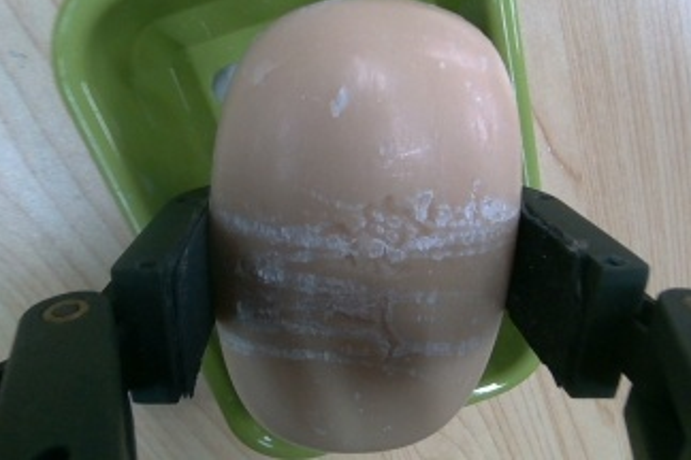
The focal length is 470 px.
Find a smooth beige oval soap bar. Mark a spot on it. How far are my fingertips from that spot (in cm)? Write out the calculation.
Where the fingertips would meet: at (368, 231), depth ~ 11.2 cm
Smooth beige oval soap bar: at (365, 194), depth ~ 7.2 cm
Forward = object depth - fingertip depth = 7.2 - 11.2 = -4.0 cm
Right of the fingertips ~ -0.4 cm
Down from the fingertips ~ -0.8 cm
Total distance = sqrt(forward**2 + right**2 + down**2) = sqrt((-4.0)**2 + (-0.4)**2 + (-0.8)**2) = 4.1 cm
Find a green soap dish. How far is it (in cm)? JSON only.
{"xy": [167, 9], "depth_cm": 10.4}
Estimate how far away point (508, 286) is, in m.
0.09
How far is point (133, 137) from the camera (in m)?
0.10
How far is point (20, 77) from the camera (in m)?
0.12
